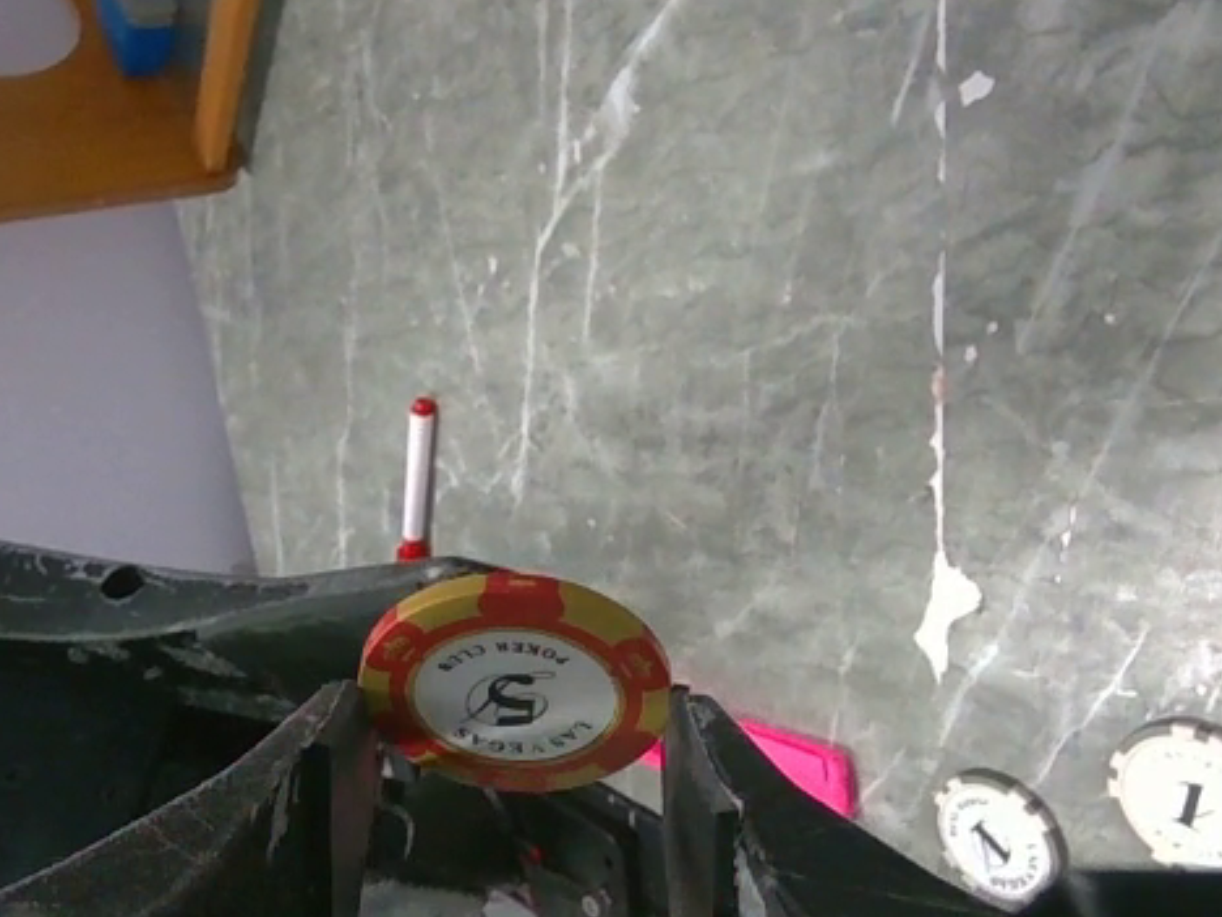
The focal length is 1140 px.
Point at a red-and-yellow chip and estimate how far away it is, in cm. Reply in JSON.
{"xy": [515, 677], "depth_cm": 14.0}
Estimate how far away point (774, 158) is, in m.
0.30
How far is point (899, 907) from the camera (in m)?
0.07
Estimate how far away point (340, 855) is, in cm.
11.3
